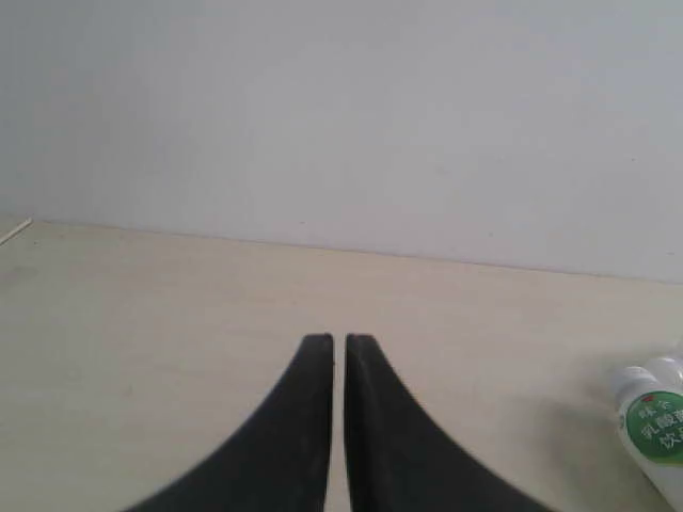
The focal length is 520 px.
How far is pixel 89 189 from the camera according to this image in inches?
26.67

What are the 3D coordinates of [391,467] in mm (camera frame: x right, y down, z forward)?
(7, 30, 68)

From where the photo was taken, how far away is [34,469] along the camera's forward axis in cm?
34.7

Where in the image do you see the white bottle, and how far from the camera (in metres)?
(654, 427), 0.363 metres

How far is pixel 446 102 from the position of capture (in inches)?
23.99

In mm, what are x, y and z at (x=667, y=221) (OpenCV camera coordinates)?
(414, -14, 670)

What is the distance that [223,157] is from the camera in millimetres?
651

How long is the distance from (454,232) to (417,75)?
209 millimetres

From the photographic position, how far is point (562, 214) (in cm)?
67.1

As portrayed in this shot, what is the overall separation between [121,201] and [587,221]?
1.965 feet

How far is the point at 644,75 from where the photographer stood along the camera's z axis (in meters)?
0.59

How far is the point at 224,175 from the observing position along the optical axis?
662 mm

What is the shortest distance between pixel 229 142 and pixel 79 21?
0.20 m

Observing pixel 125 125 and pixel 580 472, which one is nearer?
pixel 580 472

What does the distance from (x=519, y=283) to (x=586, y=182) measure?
0.15 meters

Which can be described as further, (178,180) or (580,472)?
(178,180)

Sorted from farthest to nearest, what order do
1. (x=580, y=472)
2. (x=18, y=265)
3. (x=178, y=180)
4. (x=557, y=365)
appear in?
(x=178, y=180), (x=18, y=265), (x=557, y=365), (x=580, y=472)

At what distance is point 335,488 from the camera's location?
1.171ft
